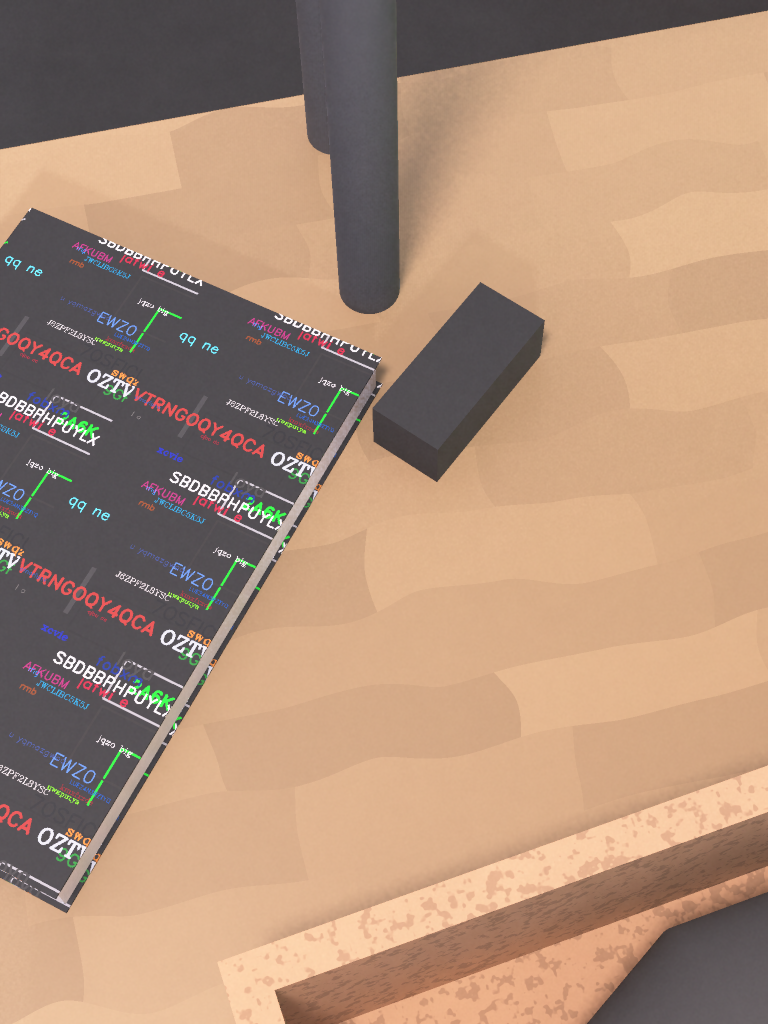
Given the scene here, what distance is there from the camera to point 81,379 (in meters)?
0.57

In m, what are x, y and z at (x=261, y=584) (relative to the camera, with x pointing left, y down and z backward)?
(0.040, 0.024, -0.551)

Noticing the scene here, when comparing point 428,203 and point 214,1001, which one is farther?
point 428,203

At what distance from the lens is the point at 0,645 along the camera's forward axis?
20.65 inches

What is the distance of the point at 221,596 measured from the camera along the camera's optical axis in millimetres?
531

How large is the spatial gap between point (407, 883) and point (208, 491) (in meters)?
0.14

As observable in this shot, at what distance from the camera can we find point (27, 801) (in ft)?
1.65

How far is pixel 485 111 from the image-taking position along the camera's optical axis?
2.102ft

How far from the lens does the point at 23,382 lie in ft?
1.86

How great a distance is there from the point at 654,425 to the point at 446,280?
9.3cm

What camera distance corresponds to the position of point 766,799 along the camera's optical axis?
44.0 cm

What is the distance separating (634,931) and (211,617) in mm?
160

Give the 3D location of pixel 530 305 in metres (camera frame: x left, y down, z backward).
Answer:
(-0.052, -0.074, -0.600)

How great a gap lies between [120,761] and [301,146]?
25.3cm

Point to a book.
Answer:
(135, 516)

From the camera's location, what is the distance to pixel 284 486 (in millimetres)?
548

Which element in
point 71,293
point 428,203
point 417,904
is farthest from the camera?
point 428,203

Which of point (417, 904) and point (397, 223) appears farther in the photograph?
point (397, 223)
